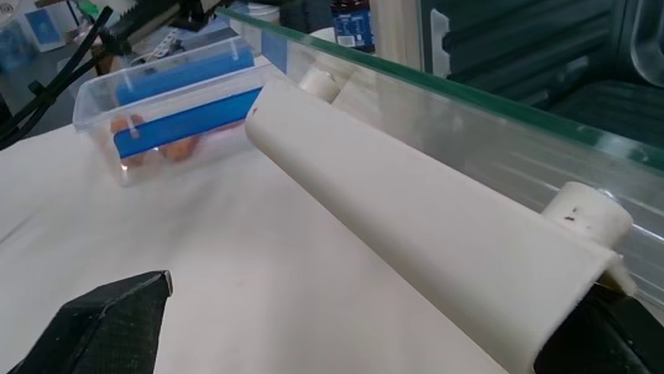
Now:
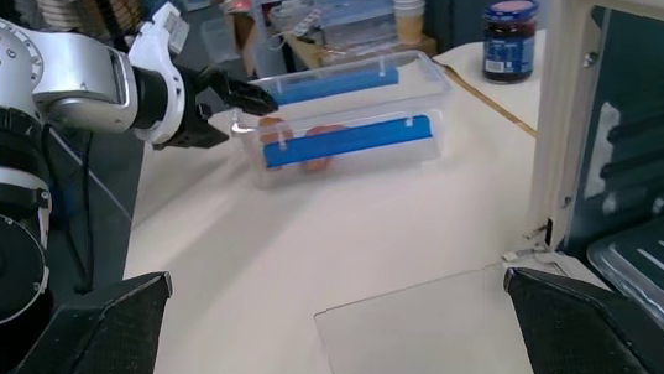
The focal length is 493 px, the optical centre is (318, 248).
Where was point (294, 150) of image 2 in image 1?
[147, 136]
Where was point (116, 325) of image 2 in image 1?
on the gripper
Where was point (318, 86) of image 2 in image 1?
[172, 76]
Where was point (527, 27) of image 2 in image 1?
[369, 1]
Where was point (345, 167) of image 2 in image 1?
[211, 153]
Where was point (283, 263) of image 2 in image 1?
[153, 253]
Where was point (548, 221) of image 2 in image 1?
hidden
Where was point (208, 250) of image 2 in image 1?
[67, 258]
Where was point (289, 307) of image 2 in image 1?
hidden
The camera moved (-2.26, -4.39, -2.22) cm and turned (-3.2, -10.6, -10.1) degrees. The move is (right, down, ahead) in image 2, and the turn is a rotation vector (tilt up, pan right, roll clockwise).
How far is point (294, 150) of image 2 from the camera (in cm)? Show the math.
Same point in image 1: (147, 136)
Lens distortion: small
With the camera's turn undone = (147, 136) rotated by (3.2, 10.6, 10.1) degrees = (265, 92)
Parallax in y = 92 - 150 = -58 px
Pixels from centre = 92 - 248 = -156 px
Depth = (focal length * move down - pixels from centre * move ahead) / parallax = (493 * (-4.39) - (-156) * (-2.22)) / (-58) = (-2164.27 - 346.32) / (-58) = -2510.59 / (-58) = 43.3 cm
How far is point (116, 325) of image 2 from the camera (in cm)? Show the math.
Same point in image 1: it moves with the camera, so can't triangulate
Depth by eye: about 7.4 cm
